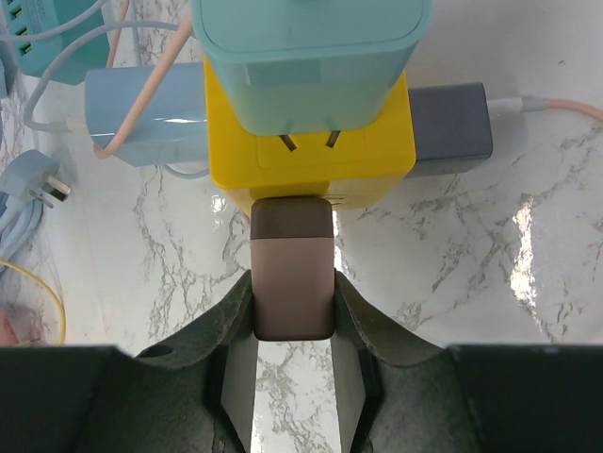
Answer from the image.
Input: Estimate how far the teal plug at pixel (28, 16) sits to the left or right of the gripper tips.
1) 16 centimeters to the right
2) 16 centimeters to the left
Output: 2
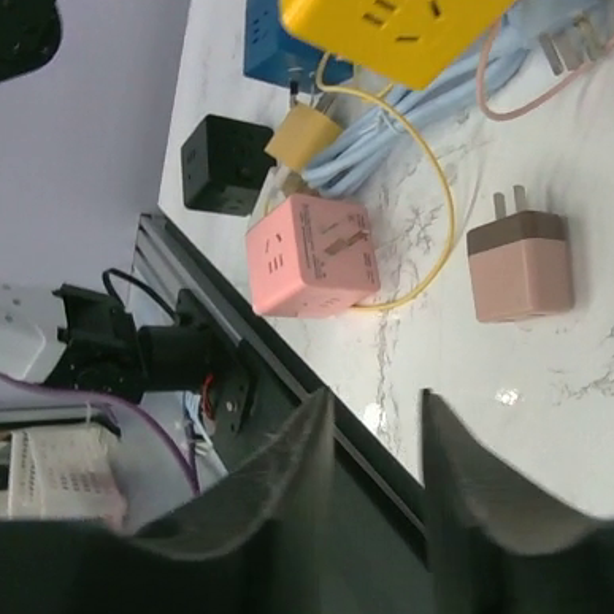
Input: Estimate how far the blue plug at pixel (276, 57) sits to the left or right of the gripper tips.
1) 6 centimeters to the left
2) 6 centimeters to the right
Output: 1
